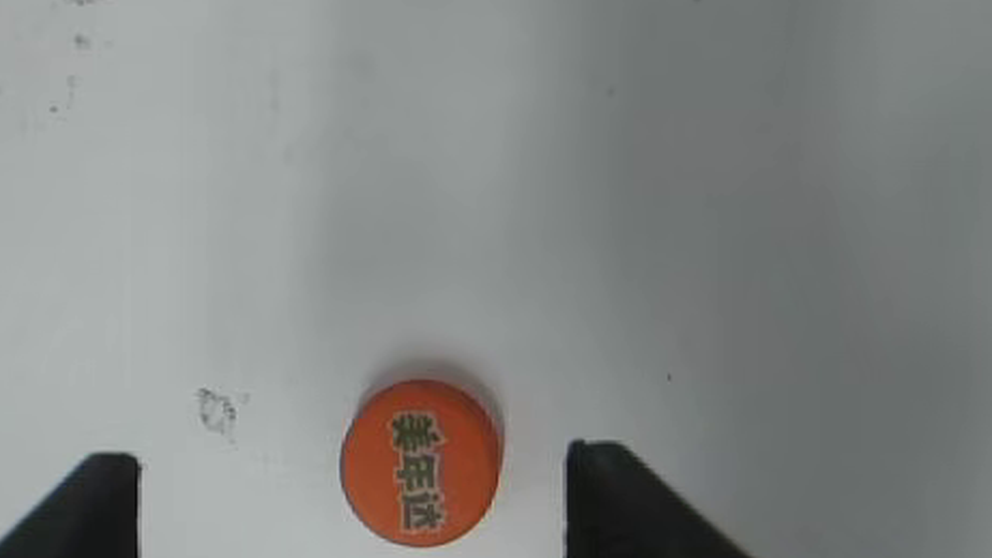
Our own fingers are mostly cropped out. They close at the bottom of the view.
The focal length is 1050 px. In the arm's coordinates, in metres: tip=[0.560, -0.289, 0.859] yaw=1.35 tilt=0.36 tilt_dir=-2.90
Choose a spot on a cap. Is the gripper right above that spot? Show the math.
Cap: pixel (417, 458)
Where the gripper would land: (407, 419)
Error right in the picture ≈ 0.002 m
Error up in the picture ≈ -0.007 m
Picture right, in the arm's axes = (cos(yaw), sin(yaw)) = (cos(1.35), sin(1.35)) = (0.219, 0.976)
Picture up, in the arm's axes = (-sin(yaw), cos(yaw)) = (-0.976, 0.219)
Move = error right × picture right + error up × picture up = 0.002 × (0.219, 0.976) + (-0.007) × (-0.976, 0.219) = (0.007, 0.000) m
Target = tip + move = (0.560, -0.289) + (0.007, 0.000) = (0.567, -0.289) m
Distance to move = √(0.007² + 0.000²) = 0.007 m
Lined up (within 0.02 m)? 0.007 < 0.02, so yes
